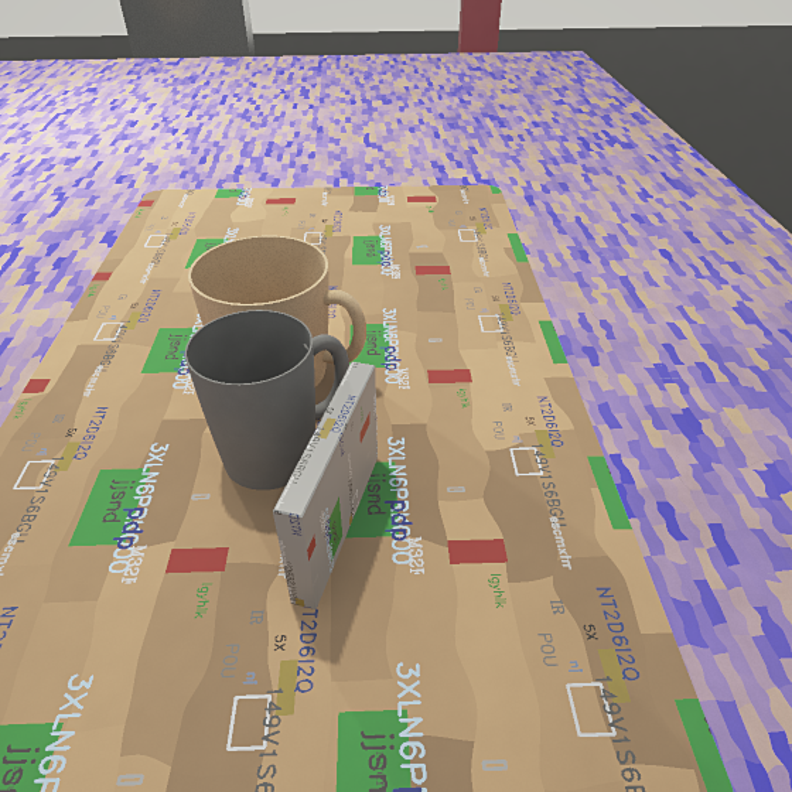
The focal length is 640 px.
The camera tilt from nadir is 49 degrees.
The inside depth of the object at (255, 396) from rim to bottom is 9.2cm.
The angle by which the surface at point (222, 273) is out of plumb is 4 degrees.
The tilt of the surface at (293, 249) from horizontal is 88 degrees.
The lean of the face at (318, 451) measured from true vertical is 90 degrees.
